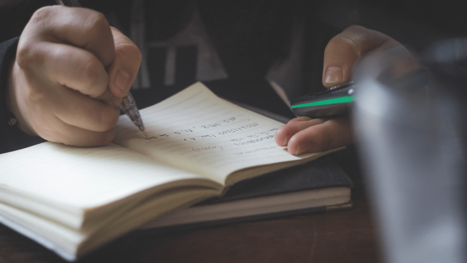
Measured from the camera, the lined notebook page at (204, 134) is 313 millimetres away.
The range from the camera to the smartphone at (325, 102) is 278 millimetres.
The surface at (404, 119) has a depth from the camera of 160 millimetres.
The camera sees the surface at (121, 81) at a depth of 278 millimetres.
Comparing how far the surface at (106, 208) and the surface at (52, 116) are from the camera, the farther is the surface at (52, 116).
